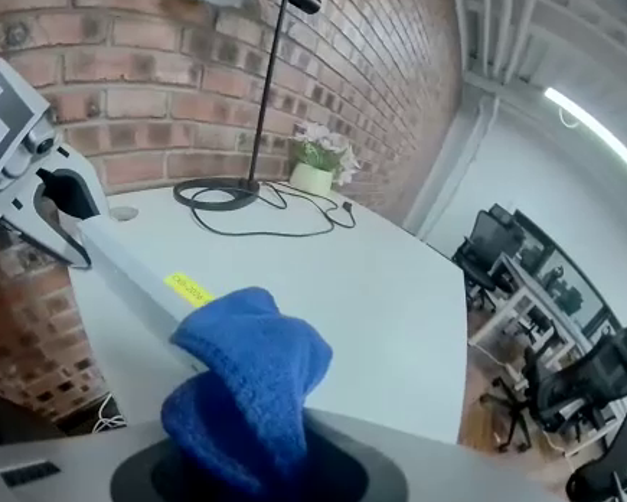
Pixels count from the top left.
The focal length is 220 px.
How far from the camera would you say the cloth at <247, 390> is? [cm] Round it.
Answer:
The cloth at <247, 390> lies at roughly 7 cm from the camera.
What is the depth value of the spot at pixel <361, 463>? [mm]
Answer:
From the lens, the spot at pixel <361, 463> is about 50 mm away.
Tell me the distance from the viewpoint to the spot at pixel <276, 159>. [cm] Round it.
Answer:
The distance between the lens and the spot at pixel <276, 159> is 64 cm.
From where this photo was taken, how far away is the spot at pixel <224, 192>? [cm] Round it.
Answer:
The spot at pixel <224, 192> appears at a camera distance of 45 cm.
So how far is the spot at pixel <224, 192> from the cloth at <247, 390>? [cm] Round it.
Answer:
The real-world distance between the spot at pixel <224, 192> and the cloth at <247, 390> is approximately 46 cm.
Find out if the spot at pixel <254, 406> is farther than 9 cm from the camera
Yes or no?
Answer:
no
